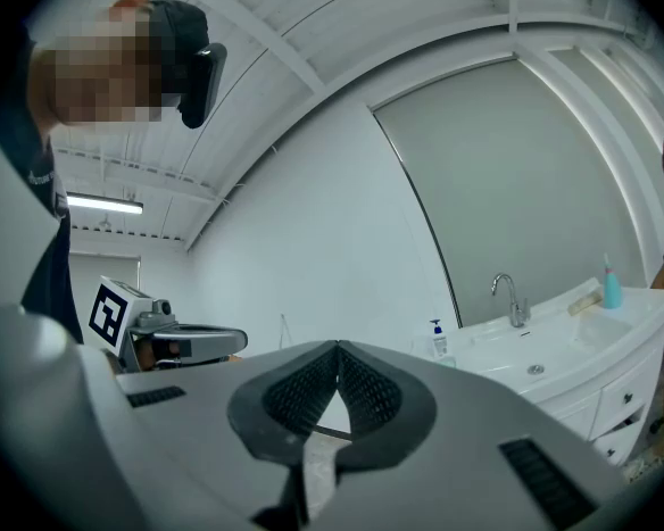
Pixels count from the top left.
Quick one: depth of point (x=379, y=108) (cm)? I'd estimate 112.8 cm.
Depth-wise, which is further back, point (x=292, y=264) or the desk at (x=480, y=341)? Point (x=292, y=264) is further away.
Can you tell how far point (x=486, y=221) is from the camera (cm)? Depth: 76.9 cm.
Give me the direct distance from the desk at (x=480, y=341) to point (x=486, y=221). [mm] The distance is about 679 mm.
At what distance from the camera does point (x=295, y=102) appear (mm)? I'd estimate 1173 mm.
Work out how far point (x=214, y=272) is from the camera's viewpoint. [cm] About 233.3 cm.
